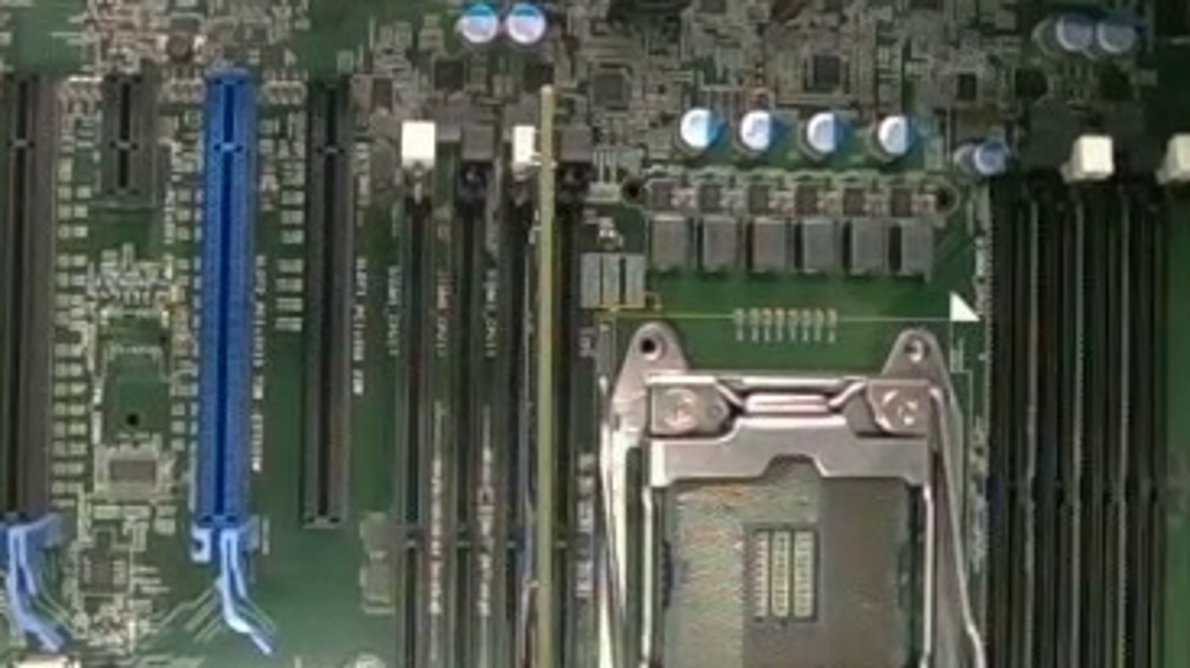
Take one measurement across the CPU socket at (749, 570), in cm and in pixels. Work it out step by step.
Actual size ≈ 7.6 cm
Edges: (604, 570), (964, 570)
Size in pixels = 964 - 604 = 360 px
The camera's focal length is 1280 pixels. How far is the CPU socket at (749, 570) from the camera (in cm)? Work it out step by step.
Distance = focal length · actual size / size in pixels = 1280 · 7.6 / 360 = 27.0 cm
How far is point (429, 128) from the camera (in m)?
0.247
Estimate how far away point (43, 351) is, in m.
0.260
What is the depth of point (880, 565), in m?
0.266
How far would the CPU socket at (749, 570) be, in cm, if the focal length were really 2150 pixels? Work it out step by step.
Distance = focal length · actual size / size in pixels = 2150 · 7.6 / 360 = 45.4 cm
